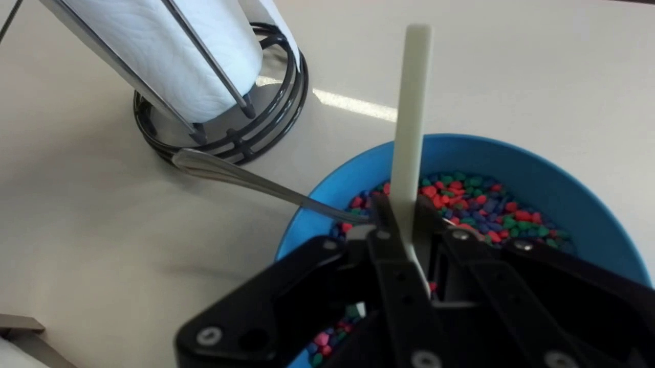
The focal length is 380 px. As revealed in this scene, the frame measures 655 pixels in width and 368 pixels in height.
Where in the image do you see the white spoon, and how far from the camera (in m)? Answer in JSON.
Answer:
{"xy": [410, 107], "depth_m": 0.150}

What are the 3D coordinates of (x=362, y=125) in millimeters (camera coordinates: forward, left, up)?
(309, -26, 50)

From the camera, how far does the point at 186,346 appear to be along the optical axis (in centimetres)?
7.8

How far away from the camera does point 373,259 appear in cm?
10.9

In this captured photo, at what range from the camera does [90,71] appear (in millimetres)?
427

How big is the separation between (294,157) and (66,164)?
240 mm

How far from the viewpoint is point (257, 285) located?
10.0cm

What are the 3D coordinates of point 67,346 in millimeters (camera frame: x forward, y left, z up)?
(288, 202, -124)

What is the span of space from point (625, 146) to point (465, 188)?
4.42 inches

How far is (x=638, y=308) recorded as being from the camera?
9.2 centimetres

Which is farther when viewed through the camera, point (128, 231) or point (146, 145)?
point (146, 145)

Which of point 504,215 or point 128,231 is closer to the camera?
point 504,215

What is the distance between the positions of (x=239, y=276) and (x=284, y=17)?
0.263m

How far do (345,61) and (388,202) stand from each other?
8.70 inches

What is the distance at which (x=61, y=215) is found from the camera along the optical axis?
34.6 centimetres

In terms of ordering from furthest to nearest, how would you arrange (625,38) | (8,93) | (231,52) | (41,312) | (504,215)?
(8,93)
(41,312)
(625,38)
(231,52)
(504,215)

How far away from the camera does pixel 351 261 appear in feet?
0.398

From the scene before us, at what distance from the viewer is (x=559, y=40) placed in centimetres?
29.6

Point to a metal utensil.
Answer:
[241, 176]
